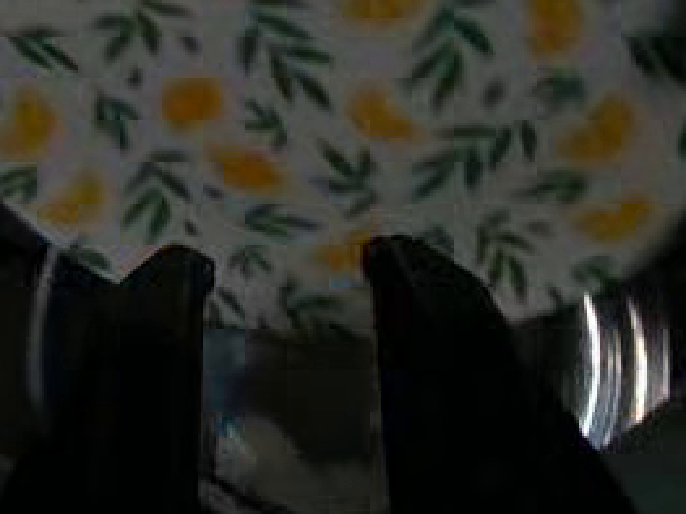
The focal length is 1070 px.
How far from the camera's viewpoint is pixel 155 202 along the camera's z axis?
0.887ft

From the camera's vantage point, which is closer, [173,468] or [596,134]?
[173,468]

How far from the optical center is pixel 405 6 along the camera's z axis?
233 millimetres

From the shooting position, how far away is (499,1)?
0.756 ft

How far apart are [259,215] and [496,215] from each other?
0.193 ft

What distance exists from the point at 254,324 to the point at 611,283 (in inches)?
3.60

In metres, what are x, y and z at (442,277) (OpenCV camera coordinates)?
(0.009, 0.002, 0.099)

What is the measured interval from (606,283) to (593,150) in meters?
0.033

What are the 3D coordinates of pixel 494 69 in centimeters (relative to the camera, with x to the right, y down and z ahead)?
(3.4, -4.3, 24.2)

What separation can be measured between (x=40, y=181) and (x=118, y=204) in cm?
2.1

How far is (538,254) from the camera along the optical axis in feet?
0.863

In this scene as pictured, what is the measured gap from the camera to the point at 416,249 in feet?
0.348

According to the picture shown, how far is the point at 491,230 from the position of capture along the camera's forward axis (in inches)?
10.40

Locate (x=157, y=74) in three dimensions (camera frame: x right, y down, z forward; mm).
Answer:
(-44, -44, 248)

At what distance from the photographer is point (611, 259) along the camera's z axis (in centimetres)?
25.9

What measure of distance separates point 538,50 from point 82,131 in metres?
0.111

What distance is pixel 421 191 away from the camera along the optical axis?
0.862 ft

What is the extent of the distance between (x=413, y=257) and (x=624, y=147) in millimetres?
157

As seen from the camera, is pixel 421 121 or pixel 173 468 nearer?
pixel 173 468

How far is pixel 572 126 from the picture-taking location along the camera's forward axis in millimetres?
248
